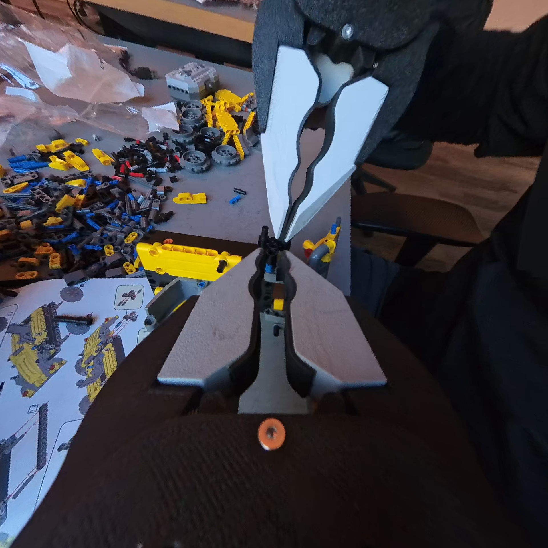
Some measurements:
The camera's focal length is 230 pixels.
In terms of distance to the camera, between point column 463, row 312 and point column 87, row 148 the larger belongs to point column 87, row 148.
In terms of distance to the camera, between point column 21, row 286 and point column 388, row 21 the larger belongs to point column 21, row 286.
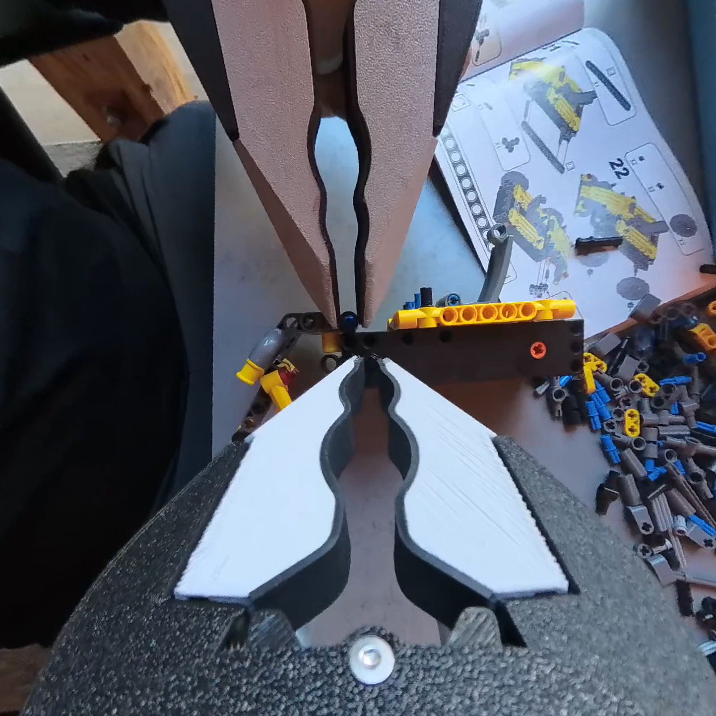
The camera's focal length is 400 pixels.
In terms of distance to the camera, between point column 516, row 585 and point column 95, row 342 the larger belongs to point column 95, row 342.
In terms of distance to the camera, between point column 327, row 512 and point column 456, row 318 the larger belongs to point column 456, row 318.
